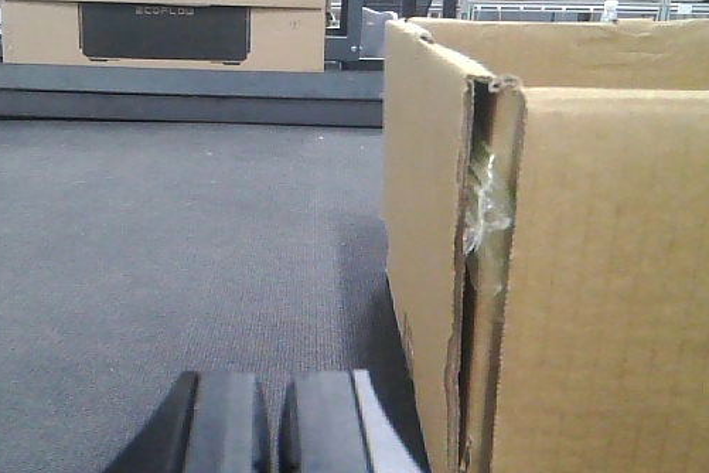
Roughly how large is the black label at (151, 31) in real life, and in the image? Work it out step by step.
Real size: about 24.8 cm
Endpoints: (80, 30), (247, 34)
Size in pixels = sqrt((247 - 80)^2 + (34 - 30)^2) = 167 px
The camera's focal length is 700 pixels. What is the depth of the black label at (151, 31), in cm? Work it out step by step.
Depth = focal length * real size / size in pixels = 700 * 24.8 / 167 = 104.0 cm
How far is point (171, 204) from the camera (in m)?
0.70
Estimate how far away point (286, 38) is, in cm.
106.0
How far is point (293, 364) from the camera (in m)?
0.42
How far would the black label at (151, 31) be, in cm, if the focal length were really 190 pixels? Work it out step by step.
Depth = focal length * real size / size in pixels = 190 * 24.8 / 167 = 28.2 cm
